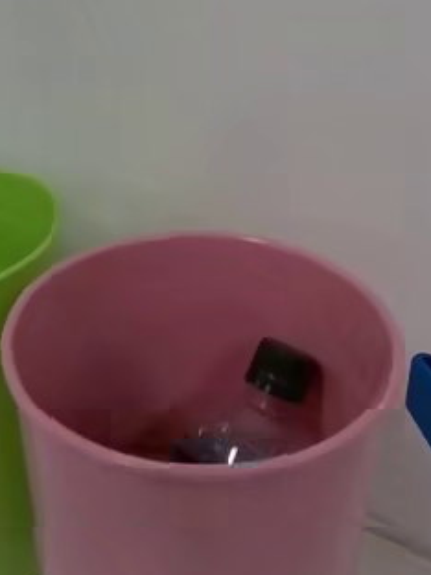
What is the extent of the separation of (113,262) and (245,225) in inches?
4.31

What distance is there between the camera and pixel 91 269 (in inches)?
13.94

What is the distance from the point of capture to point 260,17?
1.237 ft

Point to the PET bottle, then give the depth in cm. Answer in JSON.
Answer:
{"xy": [245, 411], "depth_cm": 40.6}

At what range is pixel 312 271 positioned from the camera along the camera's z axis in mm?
359

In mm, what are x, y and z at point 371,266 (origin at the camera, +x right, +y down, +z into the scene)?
(86, -13, 421)

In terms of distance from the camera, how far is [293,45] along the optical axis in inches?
14.83

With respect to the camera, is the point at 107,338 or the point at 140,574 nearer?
the point at 140,574

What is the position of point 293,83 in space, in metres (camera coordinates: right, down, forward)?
(0.042, -0.110, 0.387)

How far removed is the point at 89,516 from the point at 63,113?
0.273m

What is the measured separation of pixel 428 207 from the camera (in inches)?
15.35

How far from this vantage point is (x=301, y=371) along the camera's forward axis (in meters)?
0.368

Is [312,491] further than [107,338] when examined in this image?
No

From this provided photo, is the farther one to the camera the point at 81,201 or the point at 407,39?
the point at 81,201

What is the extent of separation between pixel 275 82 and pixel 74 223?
0.609ft

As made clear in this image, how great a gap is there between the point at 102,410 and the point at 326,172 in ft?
0.578

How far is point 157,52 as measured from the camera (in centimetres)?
41.1

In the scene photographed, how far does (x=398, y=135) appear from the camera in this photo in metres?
0.378
